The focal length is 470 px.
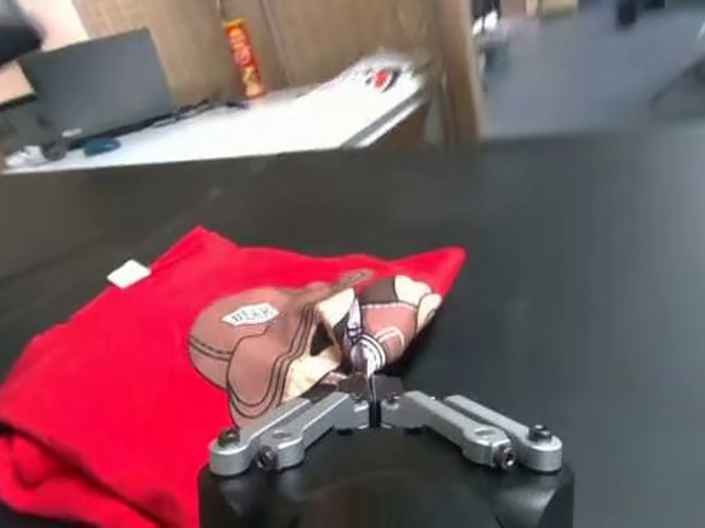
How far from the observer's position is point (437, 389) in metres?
0.251

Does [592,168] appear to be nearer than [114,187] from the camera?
Yes

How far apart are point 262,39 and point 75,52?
1.735 feet

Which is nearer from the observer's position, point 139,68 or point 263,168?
point 263,168

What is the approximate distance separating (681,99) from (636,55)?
1319mm

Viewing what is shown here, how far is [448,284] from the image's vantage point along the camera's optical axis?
0.988ft

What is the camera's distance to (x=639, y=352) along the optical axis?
9.41 inches

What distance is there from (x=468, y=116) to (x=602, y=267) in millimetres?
797

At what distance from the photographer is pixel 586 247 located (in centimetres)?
32.7

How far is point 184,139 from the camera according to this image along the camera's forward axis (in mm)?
1106

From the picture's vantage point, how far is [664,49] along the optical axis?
3.701 metres

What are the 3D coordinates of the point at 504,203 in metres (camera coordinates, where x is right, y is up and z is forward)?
(0.132, 0.053, 0.414)

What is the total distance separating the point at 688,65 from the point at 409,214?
3.796m

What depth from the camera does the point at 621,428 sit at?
20.7cm

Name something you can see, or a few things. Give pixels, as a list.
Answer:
- T-shirt (114, 388)
- small white tag (129, 273)

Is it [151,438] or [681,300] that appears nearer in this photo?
[151,438]

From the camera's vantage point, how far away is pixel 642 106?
280.2 centimetres

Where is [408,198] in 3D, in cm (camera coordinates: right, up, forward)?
(5.5, 6.5, 47.1)
